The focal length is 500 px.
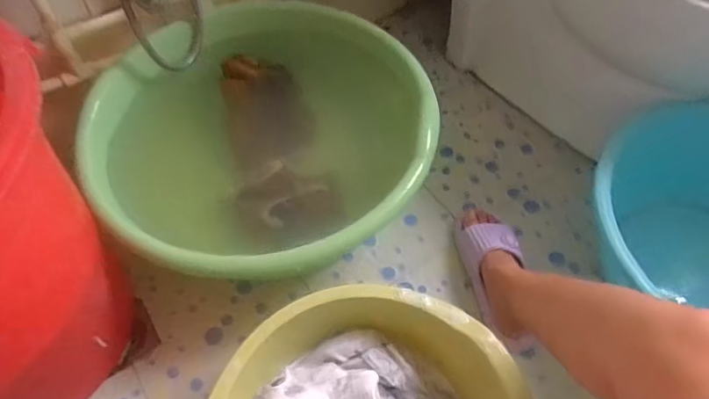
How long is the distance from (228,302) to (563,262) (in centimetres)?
58.3

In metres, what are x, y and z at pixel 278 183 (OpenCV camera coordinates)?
(-0.126, -0.027, 0.831)

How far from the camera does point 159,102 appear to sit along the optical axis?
895mm

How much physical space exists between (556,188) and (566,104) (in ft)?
0.77

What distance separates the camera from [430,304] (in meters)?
0.67

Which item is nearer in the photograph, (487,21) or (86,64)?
(86,64)

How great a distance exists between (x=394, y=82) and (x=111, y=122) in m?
0.48

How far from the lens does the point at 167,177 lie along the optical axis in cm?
88.4

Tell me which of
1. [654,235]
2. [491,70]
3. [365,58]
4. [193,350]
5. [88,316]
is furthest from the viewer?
[491,70]

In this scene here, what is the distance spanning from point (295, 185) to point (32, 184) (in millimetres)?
387

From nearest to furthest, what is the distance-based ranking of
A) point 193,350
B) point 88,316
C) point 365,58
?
point 88,316, point 193,350, point 365,58

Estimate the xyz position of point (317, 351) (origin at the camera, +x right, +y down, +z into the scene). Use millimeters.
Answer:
(-53, 215, 711)

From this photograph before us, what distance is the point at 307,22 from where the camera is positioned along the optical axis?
37.44 inches

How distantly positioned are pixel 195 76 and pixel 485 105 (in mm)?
587

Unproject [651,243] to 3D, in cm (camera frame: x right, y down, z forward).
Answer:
(59.5, 8.9, 100.6)

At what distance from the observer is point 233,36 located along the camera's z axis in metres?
0.96

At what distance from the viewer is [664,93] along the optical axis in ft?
3.00

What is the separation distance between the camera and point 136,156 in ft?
2.81

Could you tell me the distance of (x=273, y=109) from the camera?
0.94 meters

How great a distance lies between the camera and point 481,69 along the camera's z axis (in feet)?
3.73

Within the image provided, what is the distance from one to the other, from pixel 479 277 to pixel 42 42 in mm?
808

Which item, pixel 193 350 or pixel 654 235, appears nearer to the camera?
pixel 193 350

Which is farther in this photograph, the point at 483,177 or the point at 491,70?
the point at 491,70
